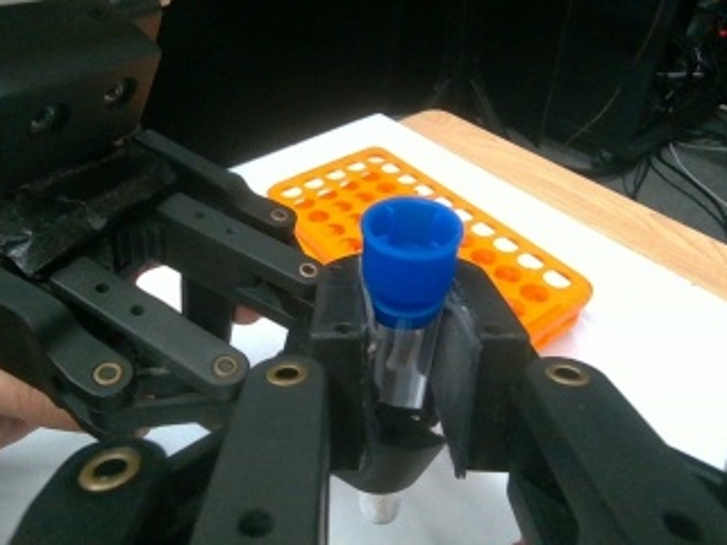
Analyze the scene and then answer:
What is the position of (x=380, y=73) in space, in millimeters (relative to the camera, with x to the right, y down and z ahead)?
(47, -561, 1391)

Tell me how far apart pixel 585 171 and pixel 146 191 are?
169.8 cm

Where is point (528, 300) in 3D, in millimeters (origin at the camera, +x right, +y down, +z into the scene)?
(103, 18, 312)

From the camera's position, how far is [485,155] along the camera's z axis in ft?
1.884

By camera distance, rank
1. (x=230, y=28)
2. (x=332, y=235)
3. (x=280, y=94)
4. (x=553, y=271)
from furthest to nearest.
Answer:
(x=280, y=94) > (x=230, y=28) > (x=332, y=235) > (x=553, y=271)

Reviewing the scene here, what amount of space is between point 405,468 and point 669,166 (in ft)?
6.310

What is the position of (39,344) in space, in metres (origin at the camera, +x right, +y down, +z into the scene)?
(-0.063, 0.014, 0.093)

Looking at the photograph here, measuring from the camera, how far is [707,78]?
5.450 ft

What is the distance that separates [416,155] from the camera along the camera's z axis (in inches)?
21.39

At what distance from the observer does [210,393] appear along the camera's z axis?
0.100 m

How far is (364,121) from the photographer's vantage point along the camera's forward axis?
608 millimetres

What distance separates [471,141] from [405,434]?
21.59 inches

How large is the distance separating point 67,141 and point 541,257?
29.7cm

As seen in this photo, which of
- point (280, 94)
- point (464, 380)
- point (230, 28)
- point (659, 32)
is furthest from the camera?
point (659, 32)

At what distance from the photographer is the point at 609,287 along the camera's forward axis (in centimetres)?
38.5

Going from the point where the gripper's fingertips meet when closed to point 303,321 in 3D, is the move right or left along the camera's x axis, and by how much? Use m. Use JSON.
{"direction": "left", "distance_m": 0.021}

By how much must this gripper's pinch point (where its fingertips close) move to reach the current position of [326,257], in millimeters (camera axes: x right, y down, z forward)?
(-33, -17, 252)

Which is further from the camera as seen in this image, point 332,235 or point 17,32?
point 332,235

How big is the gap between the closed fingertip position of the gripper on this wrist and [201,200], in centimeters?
6.9

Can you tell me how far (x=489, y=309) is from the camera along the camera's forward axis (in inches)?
3.09

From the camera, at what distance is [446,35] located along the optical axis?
60.05 inches

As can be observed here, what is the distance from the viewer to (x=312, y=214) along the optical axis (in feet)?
1.299

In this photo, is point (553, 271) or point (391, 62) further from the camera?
point (391, 62)

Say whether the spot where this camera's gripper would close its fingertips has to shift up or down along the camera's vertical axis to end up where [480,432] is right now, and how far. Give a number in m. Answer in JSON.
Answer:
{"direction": "down", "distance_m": 0.019}

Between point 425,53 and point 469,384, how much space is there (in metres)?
1.604

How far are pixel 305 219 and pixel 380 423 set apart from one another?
0.301 metres
